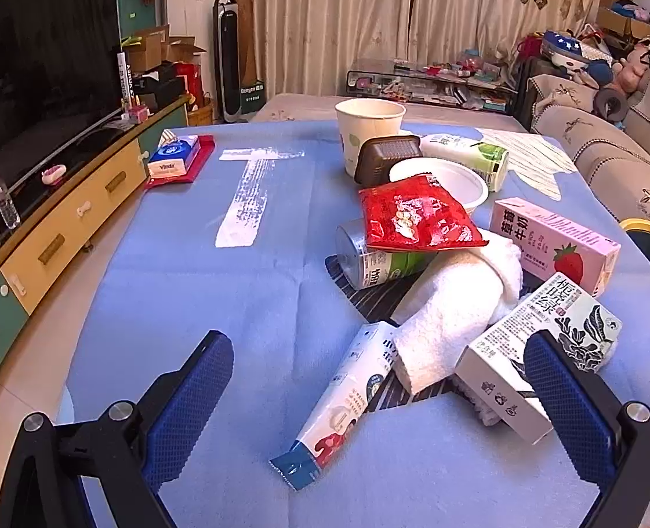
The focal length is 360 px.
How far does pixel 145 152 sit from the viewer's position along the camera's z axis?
1.644m

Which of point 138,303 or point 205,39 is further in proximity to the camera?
point 205,39

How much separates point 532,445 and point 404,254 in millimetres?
169

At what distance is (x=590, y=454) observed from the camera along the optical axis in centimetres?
5.7

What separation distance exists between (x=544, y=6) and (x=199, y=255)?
10.095 ft

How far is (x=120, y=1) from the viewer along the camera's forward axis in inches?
59.03

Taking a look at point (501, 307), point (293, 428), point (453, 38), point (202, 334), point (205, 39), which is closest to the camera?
point (293, 428)

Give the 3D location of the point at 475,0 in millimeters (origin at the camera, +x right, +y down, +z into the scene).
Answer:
(1110, -2057, 2034)

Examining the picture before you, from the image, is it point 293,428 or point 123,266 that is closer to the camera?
point 293,428

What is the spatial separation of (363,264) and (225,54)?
2392 mm

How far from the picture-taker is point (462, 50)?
2371mm

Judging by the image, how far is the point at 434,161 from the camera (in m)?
0.349

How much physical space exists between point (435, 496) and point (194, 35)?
2.699 metres

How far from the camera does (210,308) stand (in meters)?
0.275

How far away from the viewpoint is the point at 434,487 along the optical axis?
172mm

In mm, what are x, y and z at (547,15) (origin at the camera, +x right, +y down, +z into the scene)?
(1695, -1962, 1887)

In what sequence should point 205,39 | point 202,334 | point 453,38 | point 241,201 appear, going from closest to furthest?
point 202,334 → point 241,201 → point 205,39 → point 453,38

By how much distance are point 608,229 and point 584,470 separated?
1.384 feet

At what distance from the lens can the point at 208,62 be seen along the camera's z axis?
2128 millimetres

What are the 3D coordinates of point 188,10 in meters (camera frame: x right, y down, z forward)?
(-1.022, -1.701, 1.881)

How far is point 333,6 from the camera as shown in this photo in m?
2.225

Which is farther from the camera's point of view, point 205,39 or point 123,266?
point 205,39

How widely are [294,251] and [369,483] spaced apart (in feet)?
0.680
